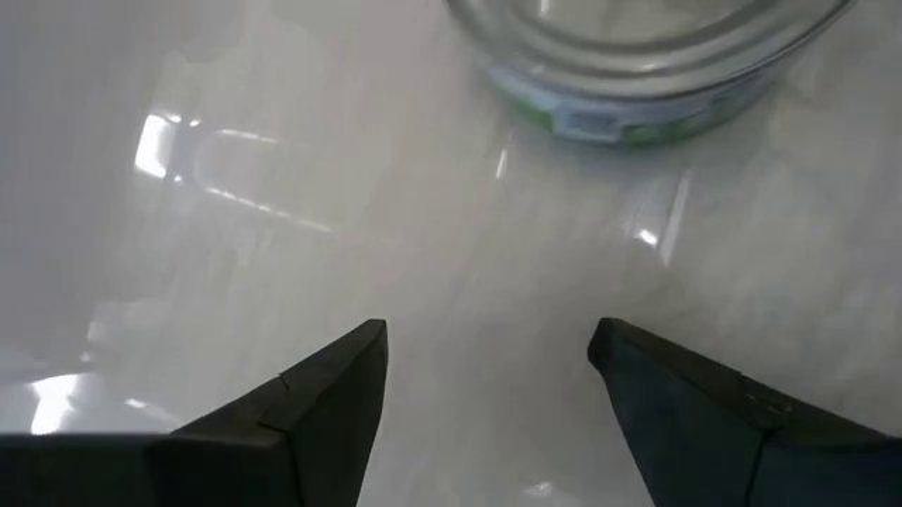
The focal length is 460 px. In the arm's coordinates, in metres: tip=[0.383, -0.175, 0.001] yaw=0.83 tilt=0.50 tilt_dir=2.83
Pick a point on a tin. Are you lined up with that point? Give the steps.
Tin: pixel (649, 57)
Going straight down, the gripper lands at: (501, 336)
Offset right in the picture ≈ 0.038 m
Offset up in the picture ≈ 0.067 m
Picture right, in the arm's axes = (cos(yaw), sin(yaw)) = (cos(0.83), sin(0.83)) = (0.675, 0.738)
Picture up, in the arm's axes = (-sin(yaw), cos(yaw)) = (-0.738, 0.675)
Move = offset right * picture right + offset up * picture up = 0.038 * (0.675, 0.738) + 0.067 * (-0.738, 0.675) = (-0.024, 0.073) m
New position = tip + move = (0.383, -0.175) + (-0.024, 0.073) = (0.359, -0.102) m
Length of the move = sqrt((-0.024)^2 + 0.073^2) = 0.077 m
Lined up (within 0.02 m)? 0.077 >= 0.02, so no
